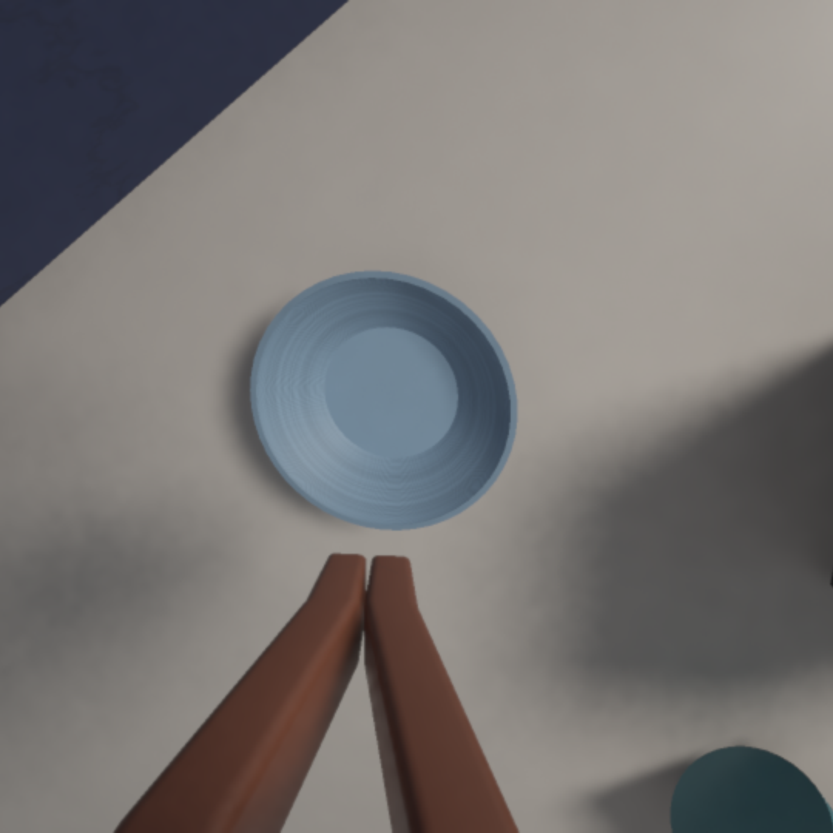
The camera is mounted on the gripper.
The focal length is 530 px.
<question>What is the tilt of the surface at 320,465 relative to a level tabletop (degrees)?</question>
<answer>43°</answer>
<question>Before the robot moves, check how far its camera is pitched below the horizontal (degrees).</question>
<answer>67°</answer>
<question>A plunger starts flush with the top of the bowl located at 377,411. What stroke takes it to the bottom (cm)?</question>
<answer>2.2 centimetres</answer>
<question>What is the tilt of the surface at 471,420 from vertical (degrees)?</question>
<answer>49°</answer>
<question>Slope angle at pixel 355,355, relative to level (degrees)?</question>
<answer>0°</answer>
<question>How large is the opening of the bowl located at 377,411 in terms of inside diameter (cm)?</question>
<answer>10.5 centimetres</answer>
